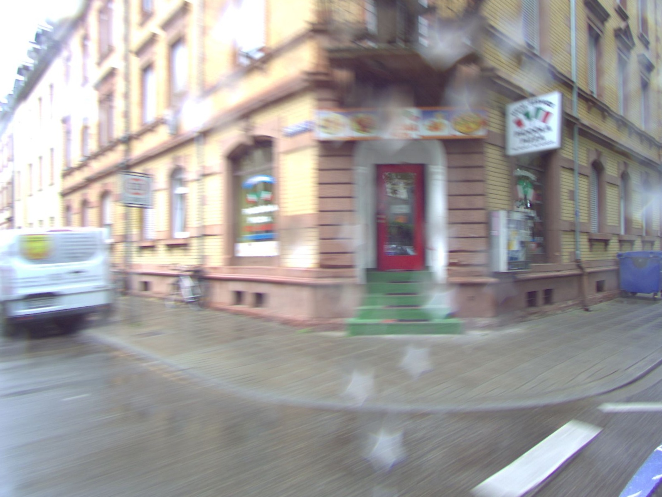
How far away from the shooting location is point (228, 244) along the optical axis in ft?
30.7

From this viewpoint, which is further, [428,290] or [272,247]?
[272,247]

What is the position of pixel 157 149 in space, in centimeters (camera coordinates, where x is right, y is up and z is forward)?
(-497, 274, 1193)

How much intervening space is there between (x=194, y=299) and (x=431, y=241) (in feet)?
19.1

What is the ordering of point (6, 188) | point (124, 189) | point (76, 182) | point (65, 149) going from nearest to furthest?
point (124, 189), point (76, 182), point (65, 149), point (6, 188)

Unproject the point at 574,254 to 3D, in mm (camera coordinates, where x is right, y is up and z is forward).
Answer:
(5621, -136, 9422)

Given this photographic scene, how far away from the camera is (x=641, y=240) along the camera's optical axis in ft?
43.2

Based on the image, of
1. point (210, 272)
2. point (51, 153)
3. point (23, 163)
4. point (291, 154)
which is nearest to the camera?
point (291, 154)

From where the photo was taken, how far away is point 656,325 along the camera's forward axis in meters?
7.23

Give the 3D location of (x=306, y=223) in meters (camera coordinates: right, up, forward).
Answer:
(-0.43, 0.43, 7.38)

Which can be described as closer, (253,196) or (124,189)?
(124,189)

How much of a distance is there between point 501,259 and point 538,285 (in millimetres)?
1783

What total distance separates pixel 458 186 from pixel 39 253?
7602mm

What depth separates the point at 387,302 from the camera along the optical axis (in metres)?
6.83

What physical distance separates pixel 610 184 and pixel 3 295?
14.3 metres

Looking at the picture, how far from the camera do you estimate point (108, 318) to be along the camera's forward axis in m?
8.50

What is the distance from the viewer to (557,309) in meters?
8.53

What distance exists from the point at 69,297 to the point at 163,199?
178 inches

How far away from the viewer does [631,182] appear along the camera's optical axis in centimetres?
1276

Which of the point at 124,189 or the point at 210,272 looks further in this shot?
the point at 210,272

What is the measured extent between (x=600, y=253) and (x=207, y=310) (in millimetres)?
9995

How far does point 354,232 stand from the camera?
7064mm

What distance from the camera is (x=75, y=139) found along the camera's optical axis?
1853 centimetres
